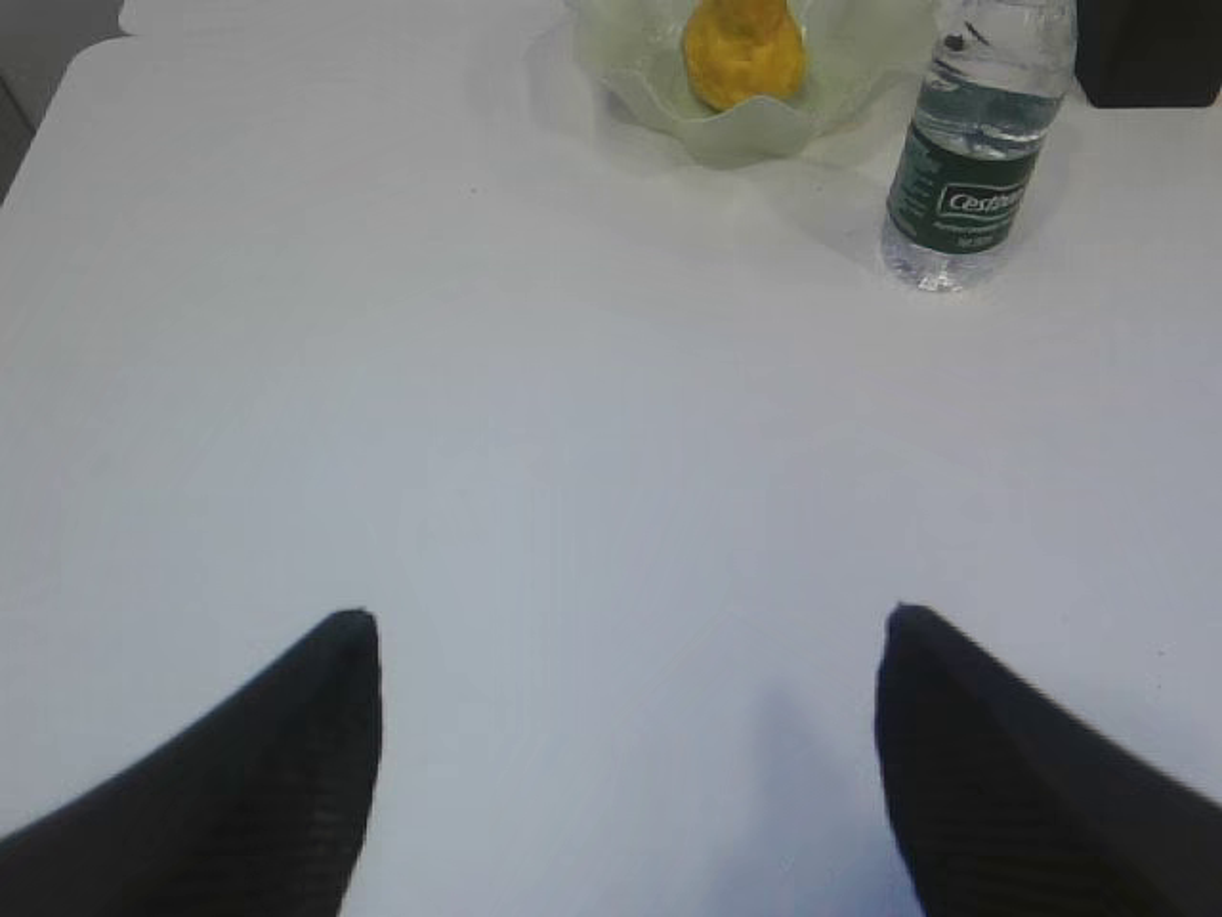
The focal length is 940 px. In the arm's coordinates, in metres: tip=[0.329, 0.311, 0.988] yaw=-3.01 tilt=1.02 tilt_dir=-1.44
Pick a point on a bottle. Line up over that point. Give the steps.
Bottle: pixel (999, 75)
Spot straight below the gripper: below the image
Error right in the image ≈ 0.153 m
Error up in the image ≈ 0.300 m
Image right, in the arm's axes = (cos(yaw), sin(yaw)) = (cos(-3.01), sin(-3.01)) = (-0.991, -0.131)
Image up, in the arm's axes = (-sin(yaw), cos(yaw)) = (0.131, -0.991)
Move = error right × image right + error up × image up = 0.153 × (-0.991, -0.131) + 0.300 × (0.131, -0.991) = (-0.112, -0.317) m
Goal = tip + move = (0.329, 0.311) + (-0.112, -0.317) = (0.217, -0.006) m
Length of the move = √((-0.112)² + (-0.317)²) = 0.336 m
Lined up already (within 0.02 m)? 0.336 ≥ 0.02, so no
